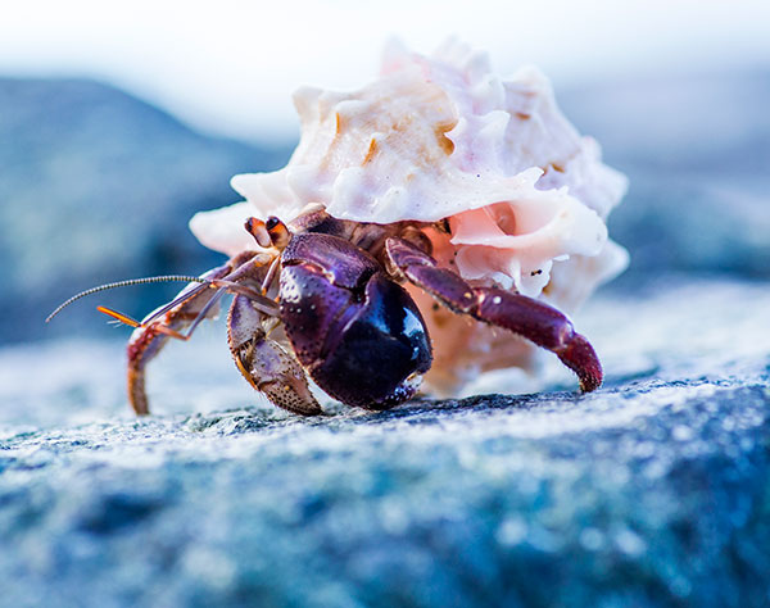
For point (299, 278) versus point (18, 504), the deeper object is point (299, 278).
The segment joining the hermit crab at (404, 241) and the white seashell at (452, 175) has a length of 13 millimeters.
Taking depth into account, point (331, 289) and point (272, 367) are 18 millimeters apart.
